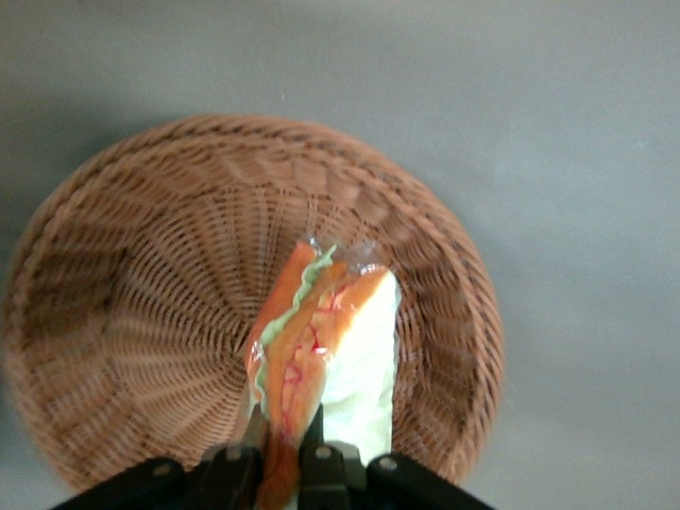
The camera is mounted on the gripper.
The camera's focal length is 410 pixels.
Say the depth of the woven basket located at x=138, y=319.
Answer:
10.8 in
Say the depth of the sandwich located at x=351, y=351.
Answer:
5.9 in
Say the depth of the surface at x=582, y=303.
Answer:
11.1 in
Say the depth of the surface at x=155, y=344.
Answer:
10.9 in
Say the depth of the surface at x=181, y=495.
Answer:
4.0 in
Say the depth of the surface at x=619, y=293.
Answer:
11.0 in
